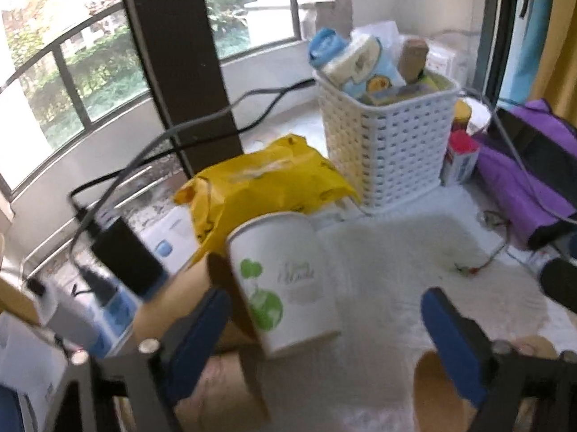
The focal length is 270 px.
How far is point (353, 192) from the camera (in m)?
0.230
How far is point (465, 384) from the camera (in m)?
0.066
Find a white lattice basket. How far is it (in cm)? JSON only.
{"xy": [388, 151], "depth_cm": 20.0}
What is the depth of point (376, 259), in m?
0.226
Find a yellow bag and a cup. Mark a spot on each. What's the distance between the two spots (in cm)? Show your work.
Yellow bag: at (286, 175), depth ≈ 20.6 cm
Cup: at (274, 251), depth ≈ 16.4 cm
Difference across the image ≈ 5.3 cm
Depth difference = 20.6 - 16.4 = 4.2 cm
Distance = sqrt(difference across the image^2 + depth difference^2) = sqrt(5.3^2 + 4.2^2) = 6.8 cm
